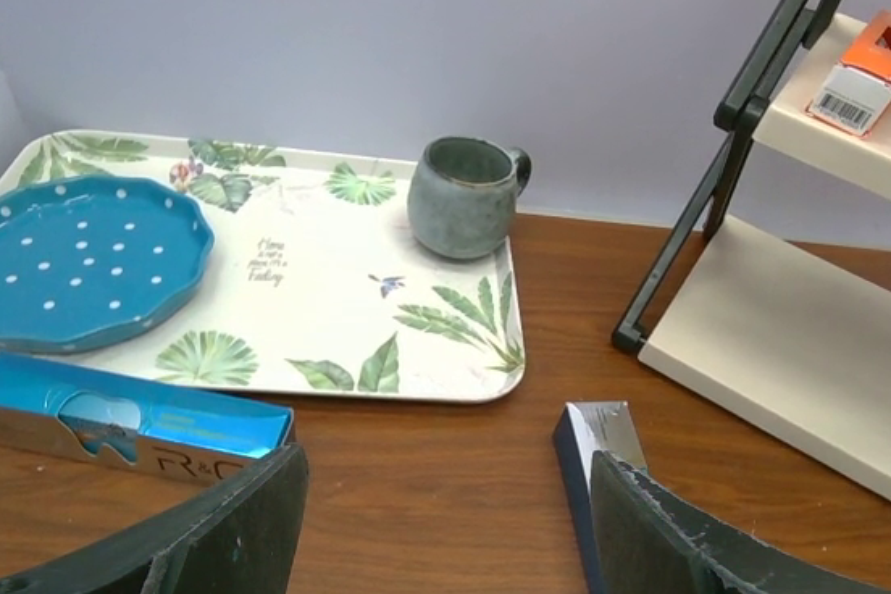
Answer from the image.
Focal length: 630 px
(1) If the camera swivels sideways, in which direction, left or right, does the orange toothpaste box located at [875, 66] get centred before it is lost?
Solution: Right
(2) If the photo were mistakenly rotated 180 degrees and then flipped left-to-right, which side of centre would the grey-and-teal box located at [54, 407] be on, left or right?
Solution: Left
